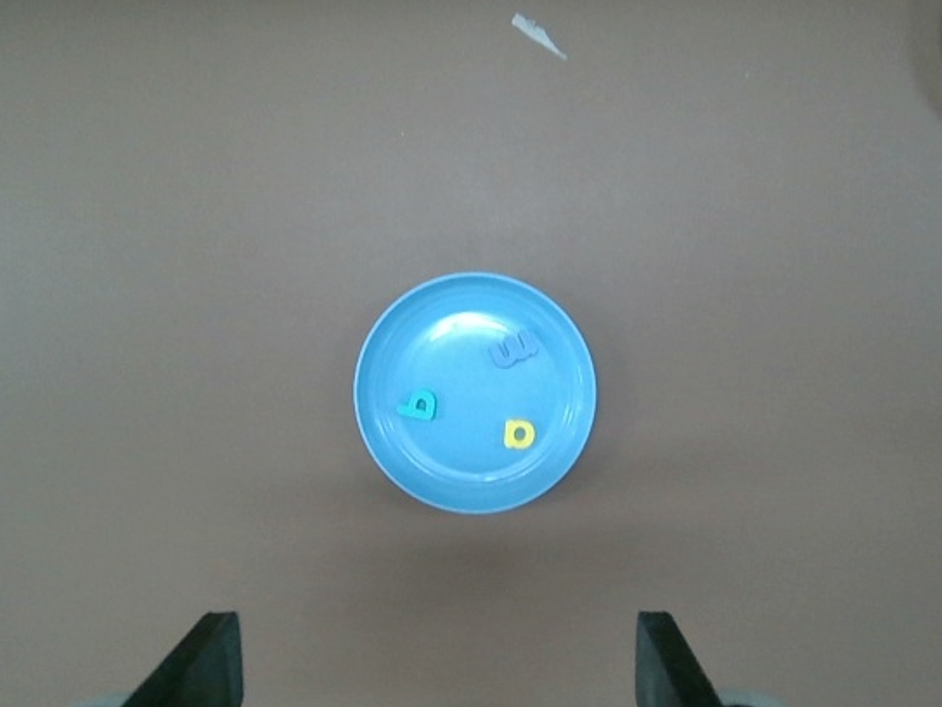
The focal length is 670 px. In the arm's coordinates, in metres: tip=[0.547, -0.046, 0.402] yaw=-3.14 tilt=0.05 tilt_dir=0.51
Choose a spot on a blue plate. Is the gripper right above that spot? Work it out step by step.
Blue plate: at (475, 383)
Where the gripper would land: (492, 392)
Gap right in the picture ≈ -0.014 m
Gap up in the picture ≈ 0.008 m
Picture right, in the arm's axes = (cos(yaw), sin(yaw)) = (cos(-3.14), sin(-3.14)) = (-1.000, -0.002)
Picture up, in the arm's axes = (-sin(yaw), cos(yaw)) = (0.002, -1.000)
Move = gap right · picture right + gap up · picture up = -0.014 · (-1.000, -0.002) + 0.008 · (0.002, -1.000) = (0.014, -0.008) m
New position = tip + move = (0.547, -0.046) + (0.014, -0.008) = (0.561, -0.054) m
Length of the move = √(0.014² + (-0.008)²) = 0.016 m
Lined up (within 0.02 m)? 0.016 < 0.02, so yes
